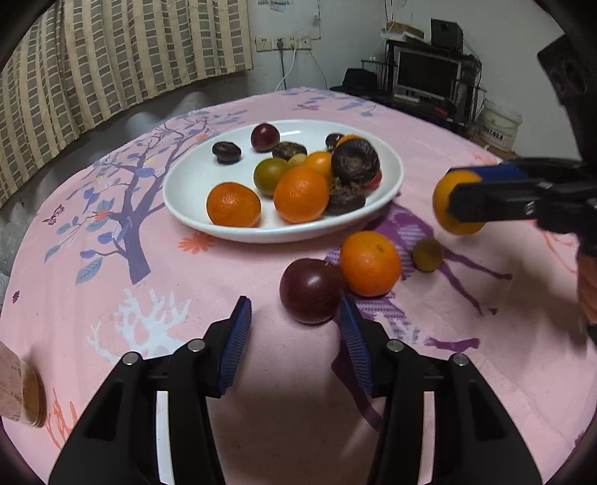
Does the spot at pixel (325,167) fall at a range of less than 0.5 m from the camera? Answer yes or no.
yes

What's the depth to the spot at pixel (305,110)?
roughly 0.457 m

